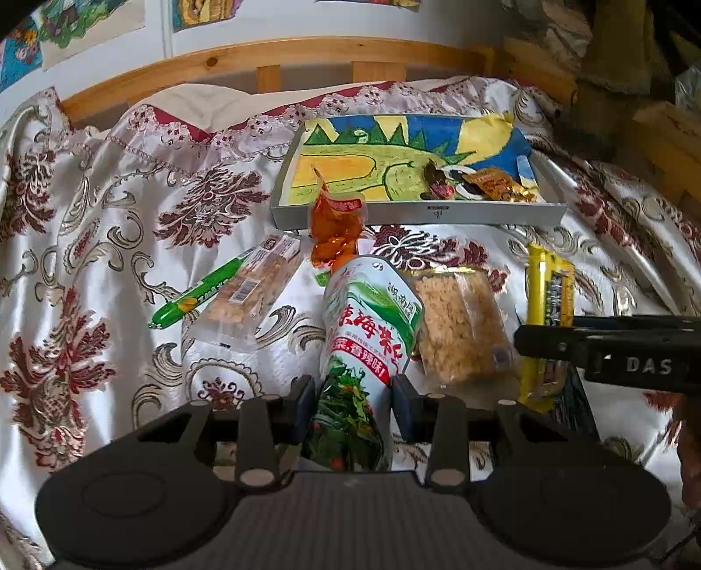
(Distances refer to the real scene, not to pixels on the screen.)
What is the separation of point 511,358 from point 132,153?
55.1cm

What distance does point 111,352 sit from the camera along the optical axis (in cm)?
19.9

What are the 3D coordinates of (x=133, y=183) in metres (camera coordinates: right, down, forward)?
(-0.314, -0.173, 0.363)

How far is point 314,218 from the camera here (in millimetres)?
311

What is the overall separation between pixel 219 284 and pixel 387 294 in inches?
6.77

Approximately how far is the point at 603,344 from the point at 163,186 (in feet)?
1.796

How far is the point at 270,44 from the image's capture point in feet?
1.463

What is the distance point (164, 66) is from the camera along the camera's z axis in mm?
401

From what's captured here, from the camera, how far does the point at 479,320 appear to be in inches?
10.14

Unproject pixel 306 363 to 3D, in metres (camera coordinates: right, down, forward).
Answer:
(-0.033, 0.041, 0.222)

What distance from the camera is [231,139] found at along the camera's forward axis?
1.571 ft

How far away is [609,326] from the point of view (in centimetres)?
16.8

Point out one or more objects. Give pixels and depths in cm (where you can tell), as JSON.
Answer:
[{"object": "green sausage stick", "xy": [197, 294], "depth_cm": 27.7}, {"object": "grey tray", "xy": [421, 215], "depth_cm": 34.5}, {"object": "bedspread", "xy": [132, 246], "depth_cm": 30.1}, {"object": "clear-wrapped bar", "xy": [254, 285]}, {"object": "rice cracker pack", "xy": [456, 325], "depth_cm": 25.5}]

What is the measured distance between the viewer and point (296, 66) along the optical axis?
1.627ft

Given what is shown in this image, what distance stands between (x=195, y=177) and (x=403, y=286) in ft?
1.355

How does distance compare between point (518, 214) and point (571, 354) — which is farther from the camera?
point (518, 214)

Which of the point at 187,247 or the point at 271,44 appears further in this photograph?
the point at 271,44

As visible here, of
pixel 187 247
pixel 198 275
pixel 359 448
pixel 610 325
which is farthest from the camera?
pixel 187 247
